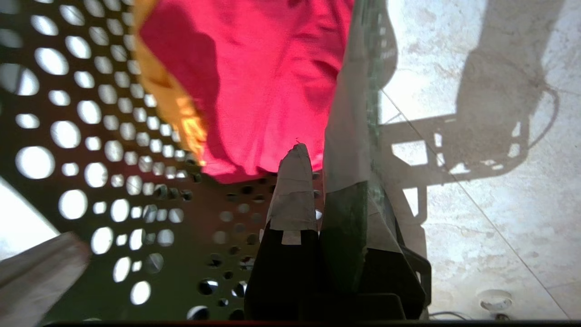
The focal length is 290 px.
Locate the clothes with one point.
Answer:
(263, 82)

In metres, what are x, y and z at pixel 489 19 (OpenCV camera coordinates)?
(0.301, -0.220, 0.440)

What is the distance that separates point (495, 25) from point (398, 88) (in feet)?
0.539

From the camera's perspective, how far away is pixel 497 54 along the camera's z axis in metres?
0.462

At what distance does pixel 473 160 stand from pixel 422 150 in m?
0.097

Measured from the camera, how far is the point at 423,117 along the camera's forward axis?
1.793 feet

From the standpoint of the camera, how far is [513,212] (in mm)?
622

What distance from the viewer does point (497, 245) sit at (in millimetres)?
684

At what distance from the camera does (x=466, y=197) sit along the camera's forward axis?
0.622 m

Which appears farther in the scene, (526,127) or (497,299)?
(497,299)

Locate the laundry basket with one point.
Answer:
(72, 136)

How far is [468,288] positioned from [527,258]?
0.561 feet

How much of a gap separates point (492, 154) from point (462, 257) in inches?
12.16

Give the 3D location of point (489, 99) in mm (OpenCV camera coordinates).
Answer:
(342, -111, 501)

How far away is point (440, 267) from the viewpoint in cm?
76.5

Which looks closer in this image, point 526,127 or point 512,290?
point 526,127

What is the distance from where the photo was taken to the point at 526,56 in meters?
0.456

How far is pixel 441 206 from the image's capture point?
65.3 cm
